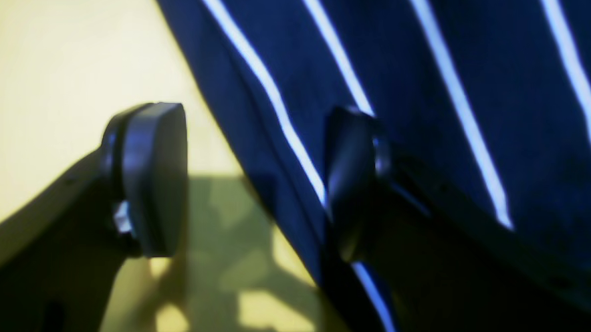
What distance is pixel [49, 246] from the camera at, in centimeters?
6.0 centimeters
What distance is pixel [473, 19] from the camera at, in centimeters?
13.8 centimeters
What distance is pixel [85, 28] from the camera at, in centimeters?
11.1 centimeters
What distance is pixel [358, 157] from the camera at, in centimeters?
9.3 centimeters
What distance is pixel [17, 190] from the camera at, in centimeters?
11.3 centimeters
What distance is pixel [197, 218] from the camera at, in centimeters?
12.8 centimeters
